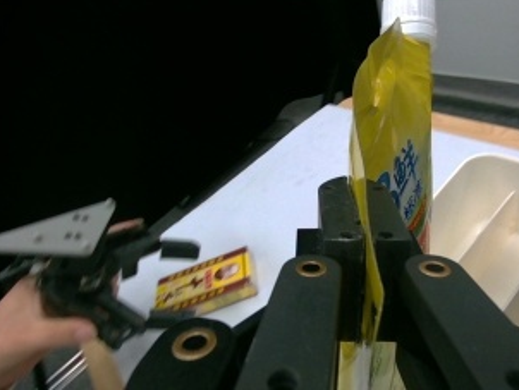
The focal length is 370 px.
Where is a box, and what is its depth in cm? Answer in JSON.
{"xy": [205, 282], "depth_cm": 43.1}
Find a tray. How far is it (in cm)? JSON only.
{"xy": [506, 227], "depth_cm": 35.3}
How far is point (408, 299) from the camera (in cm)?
6.9
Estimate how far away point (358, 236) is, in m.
0.081
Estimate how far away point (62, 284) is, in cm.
31.6
